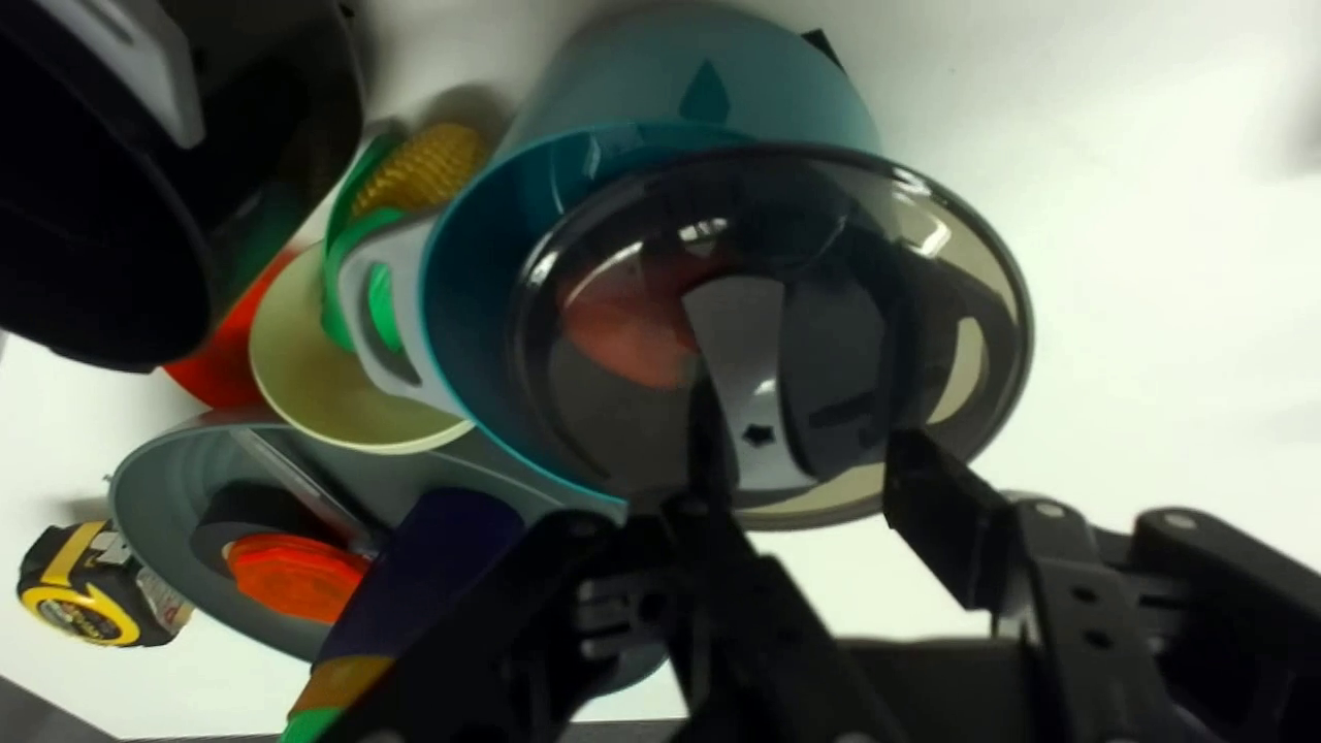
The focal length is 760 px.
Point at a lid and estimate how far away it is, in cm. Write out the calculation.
Position in the image: (768, 313)
Edges: (507, 336), (1030, 336)
Span in pixels = 1030 - 507 = 523 px
Actual span ≈ 10.5 cm
Depth = focal length × actual span / span in pixels = 760 × 10.5 / 523 = 15.3 cm
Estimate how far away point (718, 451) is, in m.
0.149
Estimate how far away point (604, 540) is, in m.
0.116
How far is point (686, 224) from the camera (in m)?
0.136
